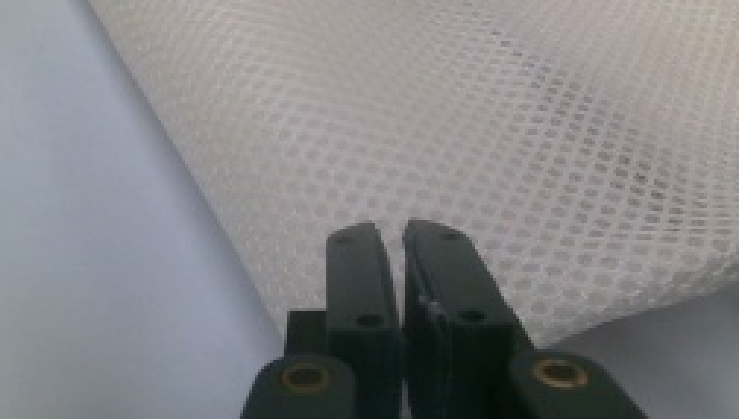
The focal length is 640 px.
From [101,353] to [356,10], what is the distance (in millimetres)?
120

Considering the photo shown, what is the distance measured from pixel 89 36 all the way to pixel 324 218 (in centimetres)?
11.7

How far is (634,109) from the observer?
0.588 ft

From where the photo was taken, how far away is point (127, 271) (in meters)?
0.15

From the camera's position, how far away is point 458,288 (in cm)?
8.2

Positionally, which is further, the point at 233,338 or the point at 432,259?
the point at 233,338

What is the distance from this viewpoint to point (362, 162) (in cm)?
14.7

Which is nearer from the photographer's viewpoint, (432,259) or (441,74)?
(432,259)

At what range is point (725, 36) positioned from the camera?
199 millimetres

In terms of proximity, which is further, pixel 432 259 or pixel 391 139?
pixel 391 139

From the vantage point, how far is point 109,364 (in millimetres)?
141

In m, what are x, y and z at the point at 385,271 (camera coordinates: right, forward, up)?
(0.002, 0.089, -0.009)

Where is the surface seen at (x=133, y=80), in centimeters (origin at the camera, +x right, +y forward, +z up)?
(-7.1, 19.0, 3.9)

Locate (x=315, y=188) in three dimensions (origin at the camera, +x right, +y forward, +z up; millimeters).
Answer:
(-12, 139, 4)

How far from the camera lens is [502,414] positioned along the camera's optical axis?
0.232ft

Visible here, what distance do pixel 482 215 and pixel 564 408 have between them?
7.9 cm

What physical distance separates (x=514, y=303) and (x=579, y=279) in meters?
0.01

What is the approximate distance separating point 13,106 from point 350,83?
9.9 cm

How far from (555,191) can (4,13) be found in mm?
179

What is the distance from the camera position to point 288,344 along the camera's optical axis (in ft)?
0.26

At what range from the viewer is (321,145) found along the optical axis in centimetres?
14.9
